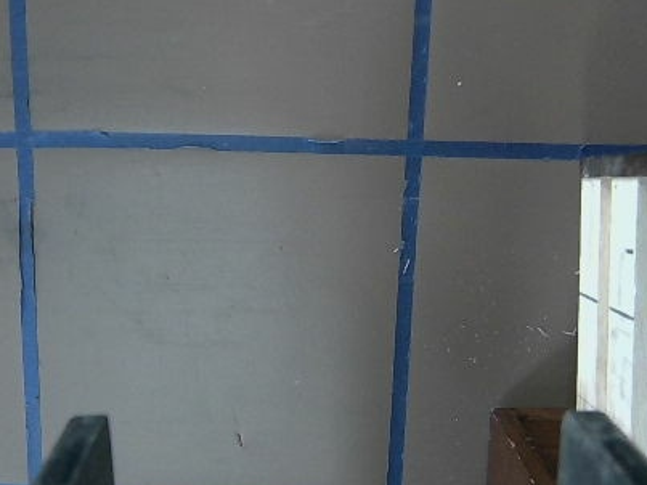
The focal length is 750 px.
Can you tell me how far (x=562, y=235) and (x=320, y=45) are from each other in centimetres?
18.6

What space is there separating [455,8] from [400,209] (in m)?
0.121

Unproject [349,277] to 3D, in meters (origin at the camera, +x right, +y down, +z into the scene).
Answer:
(0.016, 0.021, 0.468)

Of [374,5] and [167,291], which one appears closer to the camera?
[374,5]

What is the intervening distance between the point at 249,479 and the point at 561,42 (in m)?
0.333

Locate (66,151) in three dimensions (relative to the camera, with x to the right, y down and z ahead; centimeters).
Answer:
(-15.7, -5.5, 45.1)

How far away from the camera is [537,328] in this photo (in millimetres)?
475

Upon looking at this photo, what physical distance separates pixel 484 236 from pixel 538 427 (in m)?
0.119

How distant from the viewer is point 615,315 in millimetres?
319

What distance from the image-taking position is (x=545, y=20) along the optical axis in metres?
0.441

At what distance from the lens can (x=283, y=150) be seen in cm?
45.2

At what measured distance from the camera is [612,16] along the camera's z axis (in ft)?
1.448

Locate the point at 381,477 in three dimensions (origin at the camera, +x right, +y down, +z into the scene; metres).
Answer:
(0.037, 0.153, 0.492)

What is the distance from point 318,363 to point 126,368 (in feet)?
0.406

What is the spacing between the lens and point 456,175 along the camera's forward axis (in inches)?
17.99

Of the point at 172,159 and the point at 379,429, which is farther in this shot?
the point at 379,429

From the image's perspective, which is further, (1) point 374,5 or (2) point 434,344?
(2) point 434,344

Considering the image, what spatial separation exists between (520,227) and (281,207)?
0.478 ft

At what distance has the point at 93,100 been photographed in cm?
44.6

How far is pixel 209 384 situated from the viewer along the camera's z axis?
0.480m

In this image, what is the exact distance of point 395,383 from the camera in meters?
0.480
